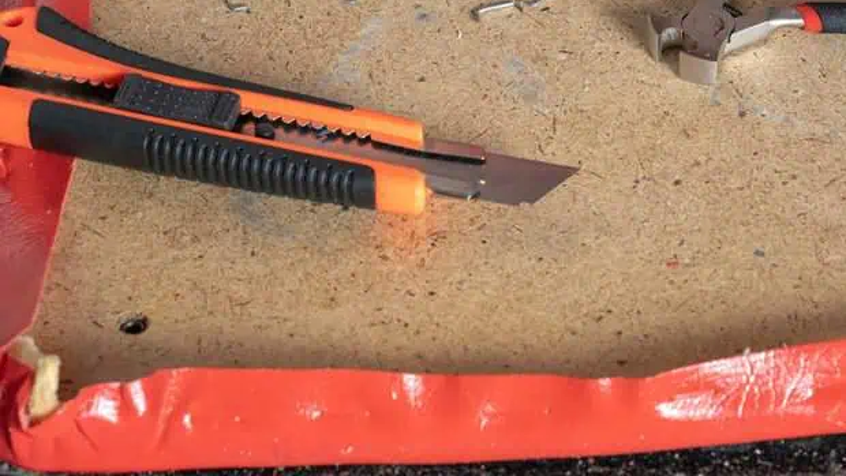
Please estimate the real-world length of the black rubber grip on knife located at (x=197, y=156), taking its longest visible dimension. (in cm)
8.5
